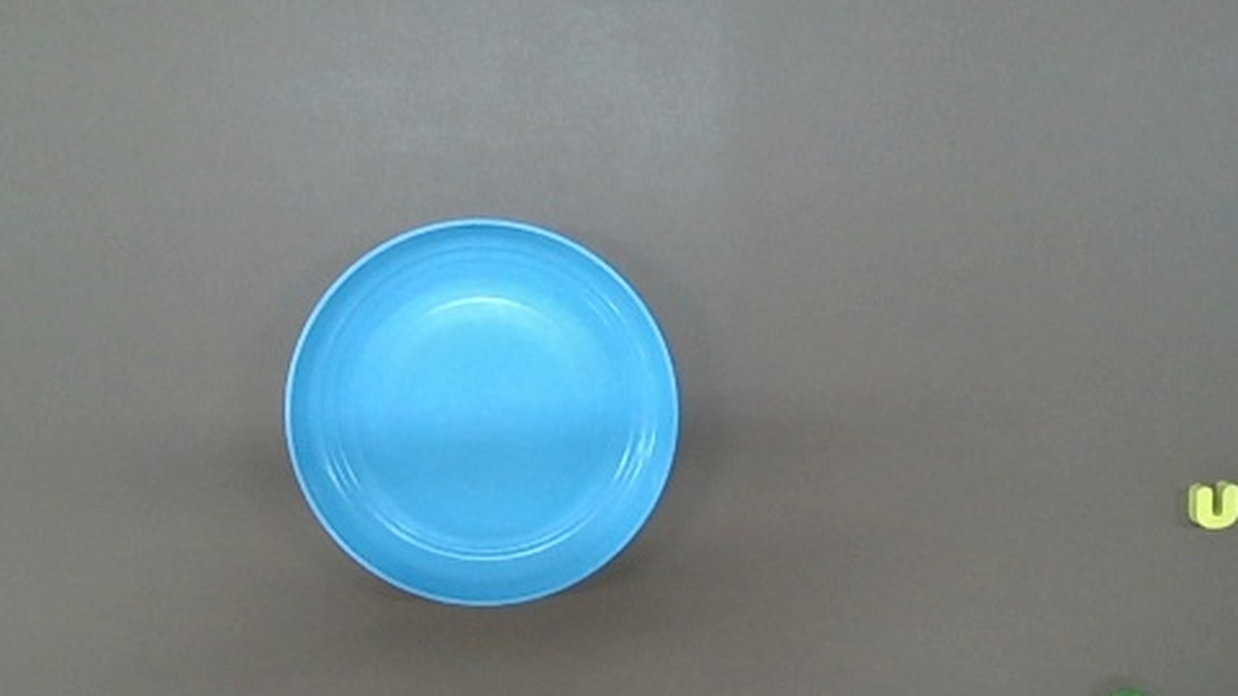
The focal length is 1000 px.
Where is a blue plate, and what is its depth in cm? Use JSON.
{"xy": [484, 417], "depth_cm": 51.8}
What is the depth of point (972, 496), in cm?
53.3
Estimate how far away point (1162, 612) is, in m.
0.545
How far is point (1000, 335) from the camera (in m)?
0.518
